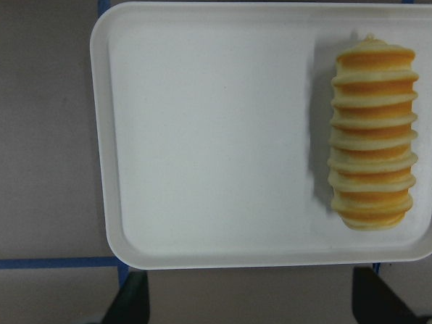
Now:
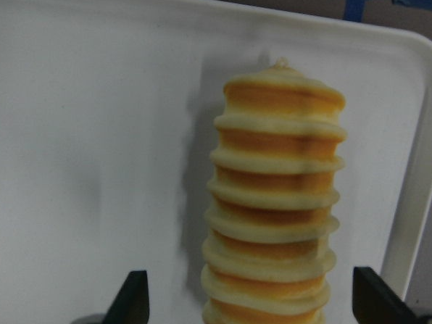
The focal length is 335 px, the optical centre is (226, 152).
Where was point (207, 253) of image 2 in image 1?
[338, 164]
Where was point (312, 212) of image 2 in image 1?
[403, 126]
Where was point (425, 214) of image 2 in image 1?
out of view
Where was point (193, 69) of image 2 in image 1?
[308, 49]
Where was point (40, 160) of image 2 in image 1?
[212, 125]
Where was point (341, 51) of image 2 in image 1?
[403, 23]
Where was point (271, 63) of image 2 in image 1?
[360, 37]
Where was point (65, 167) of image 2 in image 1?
[229, 127]
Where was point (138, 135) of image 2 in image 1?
[275, 99]
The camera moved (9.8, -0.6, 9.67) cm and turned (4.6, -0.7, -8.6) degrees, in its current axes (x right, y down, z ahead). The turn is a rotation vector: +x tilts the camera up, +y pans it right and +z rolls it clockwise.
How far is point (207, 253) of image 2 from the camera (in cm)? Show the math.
In image 1: (338, 164)
Lens distortion: small
Without the rotation = (338, 164) rotated by (-4.6, 0.7, 8.6) degrees = (338, 208)
Shift in x = 338 - 207 = 131 px
Pixels from centre = 338 - 226 = 112 px
Depth = (focal length * move right - pixels from centre * move ahead) / shift = (335 * 9.8 - 112 * 9.67) / 131 = (3283 - 1083.04) / 131 = 2199.96 / 131 = 16.8 cm
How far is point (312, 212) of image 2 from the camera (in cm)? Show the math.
In image 1: (403, 126)
Lens distortion: small
Without the rotation = (403, 126) rotated by (-4.6, 0.7, 8.6) degrees = (408, 180)
Shift in x = 408 - 312 = 96 px
Pixels from centre = 408 - 226 = 182 px
Depth = (focal length * move right - pixels from centre * move ahead) / shift = (335 * 9.8 - 182 * 9.67) / 96 = (3283 - 1759.94) / 96 = 1523.06 / 96 = 15.9 cm
